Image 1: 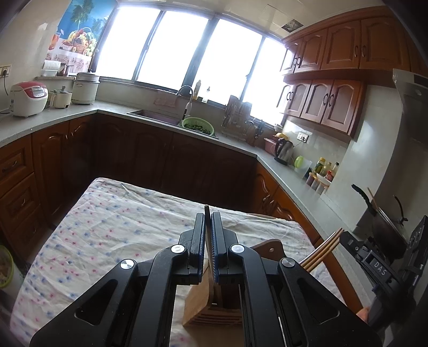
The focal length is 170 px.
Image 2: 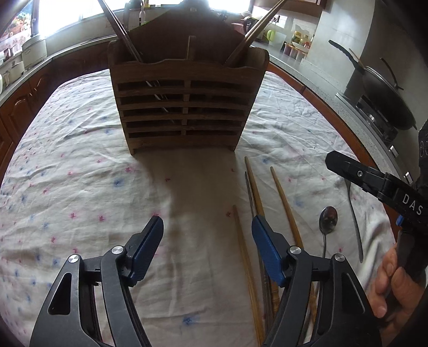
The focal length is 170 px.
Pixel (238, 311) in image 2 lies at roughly 10.9 cm from the camera.
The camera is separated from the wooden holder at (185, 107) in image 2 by 15.6 cm.
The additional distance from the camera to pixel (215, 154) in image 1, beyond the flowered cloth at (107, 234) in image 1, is 102.7 cm.
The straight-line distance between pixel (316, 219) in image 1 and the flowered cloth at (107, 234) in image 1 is 76.9 cm.
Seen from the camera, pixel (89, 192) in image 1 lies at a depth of 37.9 cm.
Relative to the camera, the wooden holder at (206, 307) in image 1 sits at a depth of 13.7 cm.
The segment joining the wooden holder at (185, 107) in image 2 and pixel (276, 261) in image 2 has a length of 15.3 cm.
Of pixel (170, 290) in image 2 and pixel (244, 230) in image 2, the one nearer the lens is pixel (170, 290) in image 2.
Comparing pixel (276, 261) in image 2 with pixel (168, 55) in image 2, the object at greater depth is pixel (168, 55) in image 2.
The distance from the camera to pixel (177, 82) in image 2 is 13.4 cm.
